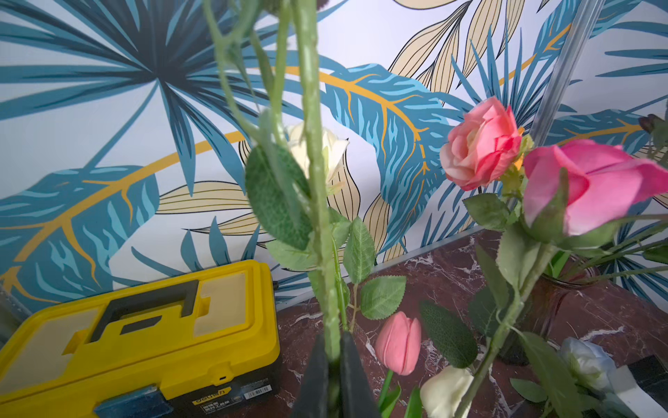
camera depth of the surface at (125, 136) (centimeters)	32.5
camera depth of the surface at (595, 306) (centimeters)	54.4
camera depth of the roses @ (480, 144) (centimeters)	20.7
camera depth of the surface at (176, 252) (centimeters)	42.6
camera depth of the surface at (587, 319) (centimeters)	51.7
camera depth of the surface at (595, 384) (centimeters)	38.3
